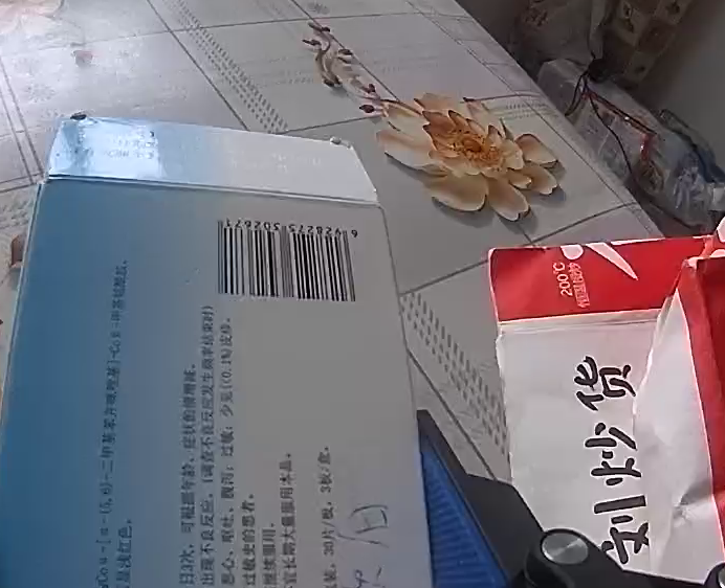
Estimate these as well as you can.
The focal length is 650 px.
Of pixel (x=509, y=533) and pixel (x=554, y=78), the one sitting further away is pixel (x=554, y=78).
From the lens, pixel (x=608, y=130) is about 1321 millimetres away.
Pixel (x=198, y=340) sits 103 millimetres from the camera.
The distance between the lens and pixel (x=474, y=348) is 251 millimetres.
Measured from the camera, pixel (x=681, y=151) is 1360 millimetres away.
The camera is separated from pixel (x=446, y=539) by 96 millimetres.
